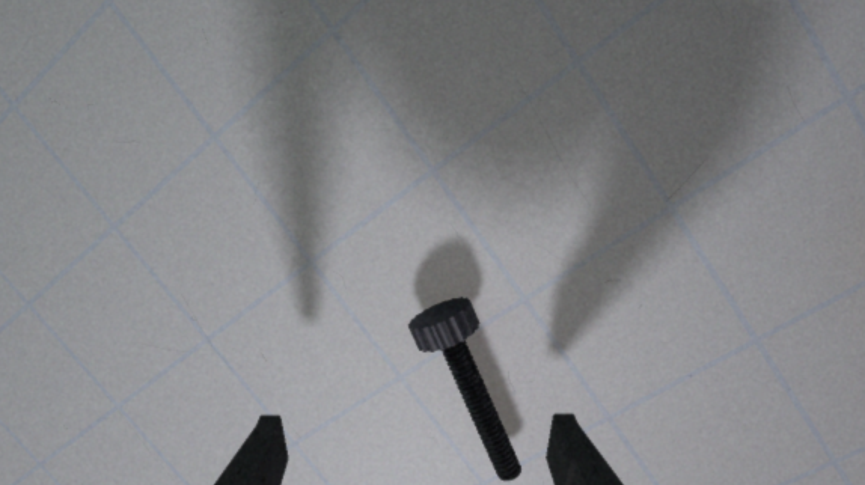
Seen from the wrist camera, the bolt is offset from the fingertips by 8 millimeters to the right.
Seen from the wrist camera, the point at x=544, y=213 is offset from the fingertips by 36 millimeters to the right.
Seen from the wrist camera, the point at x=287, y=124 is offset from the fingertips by 38 millimeters to the left.
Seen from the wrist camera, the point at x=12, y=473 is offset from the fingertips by 157 millimeters to the left.
